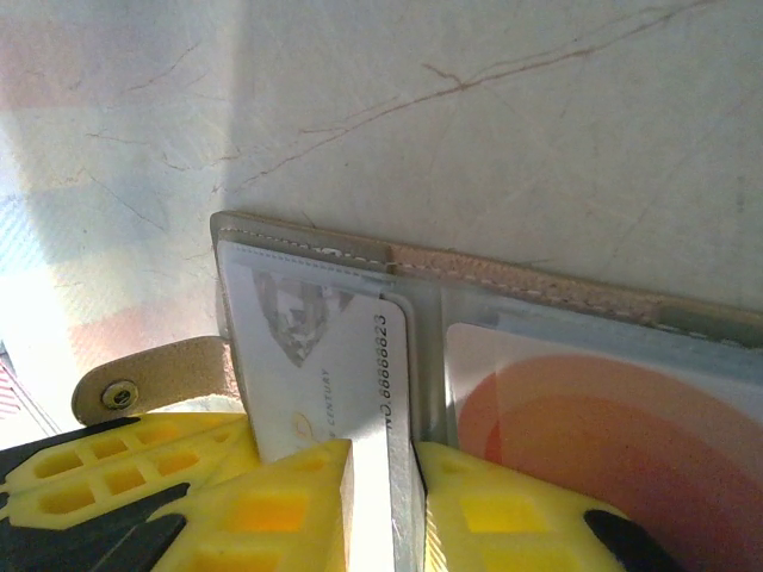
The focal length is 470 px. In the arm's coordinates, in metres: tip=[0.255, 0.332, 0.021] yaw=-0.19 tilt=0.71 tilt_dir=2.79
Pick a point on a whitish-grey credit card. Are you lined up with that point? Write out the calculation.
Whitish-grey credit card: at (322, 350)
Going straight down, the gripper lands at: (395, 453)
Gap right in the image ≈ -0.020 m
Gap up in the image ≈ 0.018 m
Image right, in the arm's axes = (cos(yaw), sin(yaw)) = (cos(-0.19), sin(-0.19)) = (0.982, -0.189)
Image up, in the arm's axes = (-sin(yaw), cos(yaw)) = (0.189, 0.982)
Move = gap right * image right + gap up * image up = -0.020 * (0.982, -0.189) + 0.018 * (0.189, 0.982) = (-0.016, 0.021) m
New position = tip + move = (0.255, 0.332) + (-0.016, 0.021) = (0.239, 0.353) m
Length of the move = sqrt((-0.016)^2 + 0.021^2) = 0.026 m
Lined up (within 0.02 m)? 0.026 >= 0.02, so no
